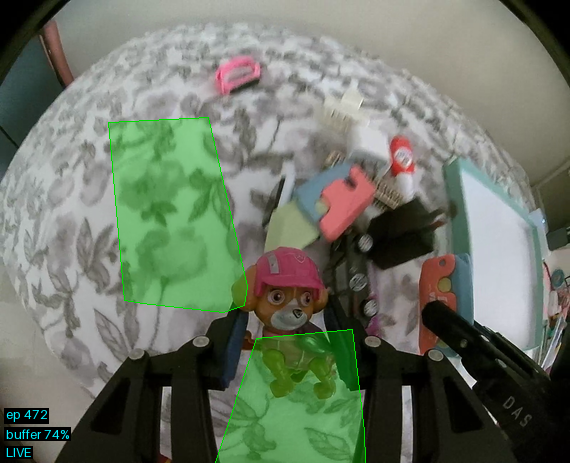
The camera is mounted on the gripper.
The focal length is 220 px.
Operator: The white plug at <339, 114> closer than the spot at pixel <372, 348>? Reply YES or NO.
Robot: NO
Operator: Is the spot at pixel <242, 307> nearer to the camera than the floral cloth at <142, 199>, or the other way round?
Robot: spot at pixel <242, 307>
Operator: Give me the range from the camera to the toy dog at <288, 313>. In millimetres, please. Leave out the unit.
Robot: 85
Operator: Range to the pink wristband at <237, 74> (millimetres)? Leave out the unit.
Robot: 193
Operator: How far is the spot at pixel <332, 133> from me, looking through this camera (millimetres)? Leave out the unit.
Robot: 196
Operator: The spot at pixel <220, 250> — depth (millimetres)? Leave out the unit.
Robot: 150
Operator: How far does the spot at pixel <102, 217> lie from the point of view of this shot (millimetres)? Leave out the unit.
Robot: 133
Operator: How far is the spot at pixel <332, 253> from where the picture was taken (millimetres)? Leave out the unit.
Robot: 157
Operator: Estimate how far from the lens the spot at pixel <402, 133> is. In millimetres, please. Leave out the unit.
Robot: 224
